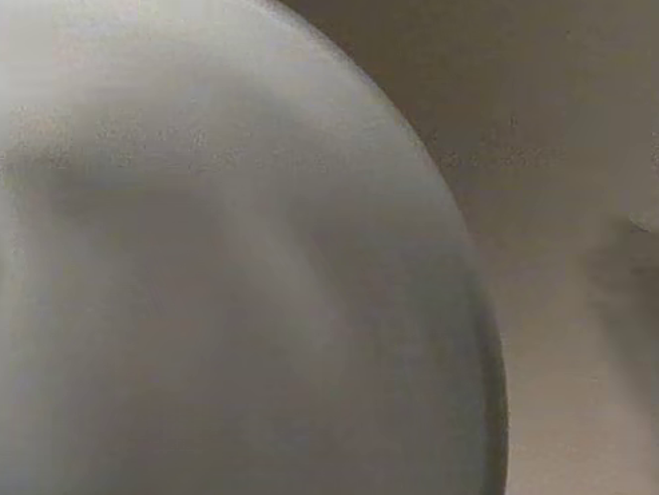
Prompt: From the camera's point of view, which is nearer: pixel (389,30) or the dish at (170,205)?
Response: dish at (170,205)

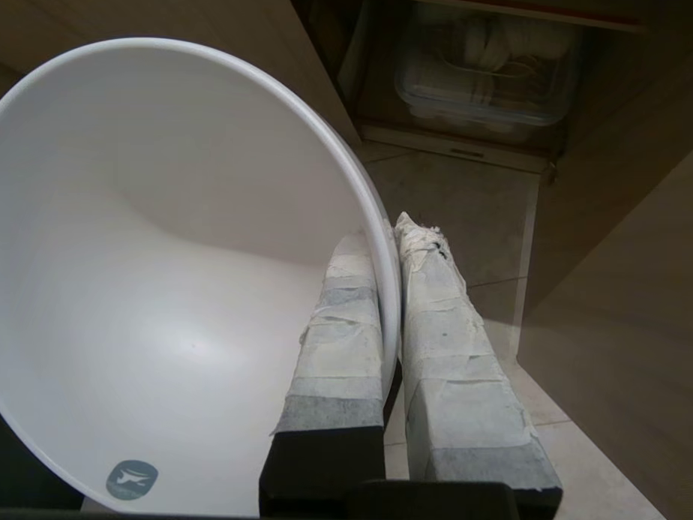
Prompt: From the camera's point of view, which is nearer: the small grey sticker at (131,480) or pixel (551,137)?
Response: small grey sticker at (131,480)

